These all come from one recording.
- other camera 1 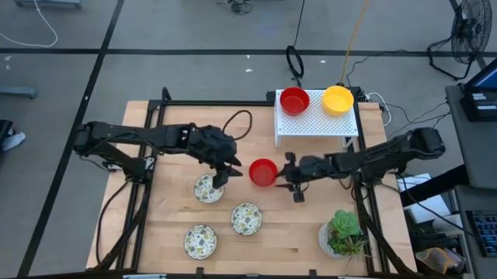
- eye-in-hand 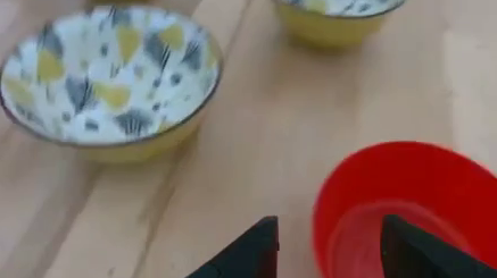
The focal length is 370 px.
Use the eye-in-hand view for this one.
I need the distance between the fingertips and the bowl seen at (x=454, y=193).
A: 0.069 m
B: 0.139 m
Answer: B
